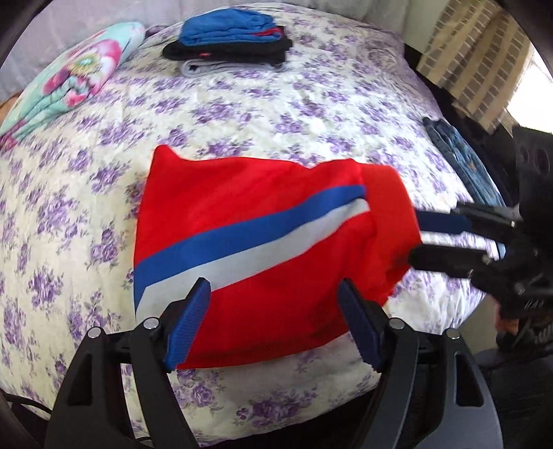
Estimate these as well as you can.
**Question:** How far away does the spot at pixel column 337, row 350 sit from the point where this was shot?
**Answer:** Roughly 146 millimetres from the viewpoint.

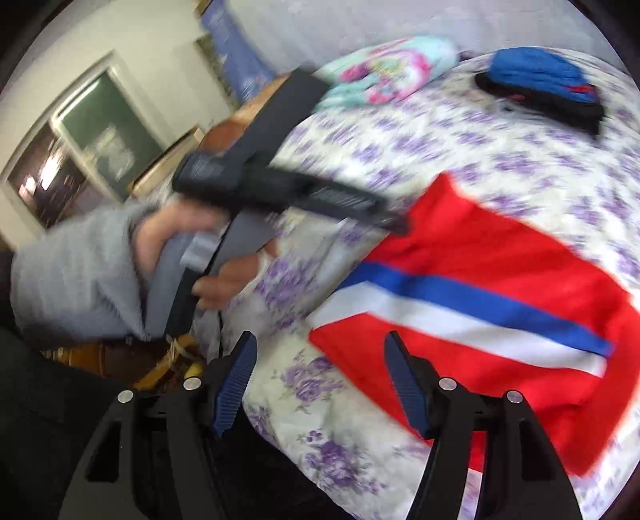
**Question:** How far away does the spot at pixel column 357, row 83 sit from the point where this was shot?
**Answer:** Roughly 448 millimetres from the viewpoint.

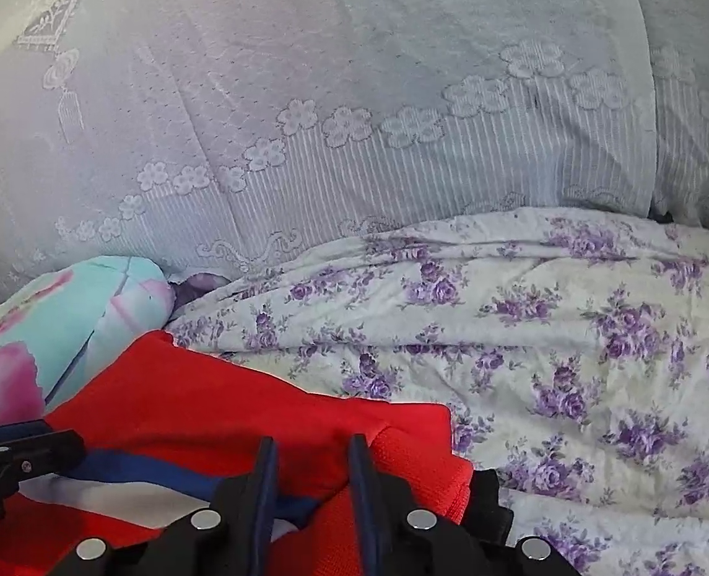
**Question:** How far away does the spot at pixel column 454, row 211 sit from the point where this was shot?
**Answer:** Roughly 300 millimetres from the viewpoint.

